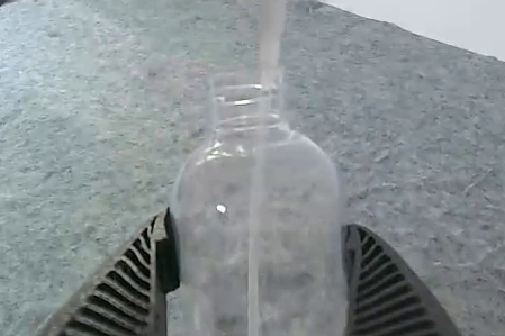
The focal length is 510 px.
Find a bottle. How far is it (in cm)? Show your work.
Position in the image: (267, 197)
Edges: (179, 243), (340, 231)
Size in pixels = √((340 − 179)² + (243 − 231)²) = 161 px
True size ≈ 4.0 cm
Distance from the camera = focal length × true size ÷ size in pixels = 510 × 4.0 ÷ 161 = 12.7 cm
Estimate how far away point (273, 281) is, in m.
0.125
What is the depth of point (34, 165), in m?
0.346
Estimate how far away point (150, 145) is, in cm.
35.4
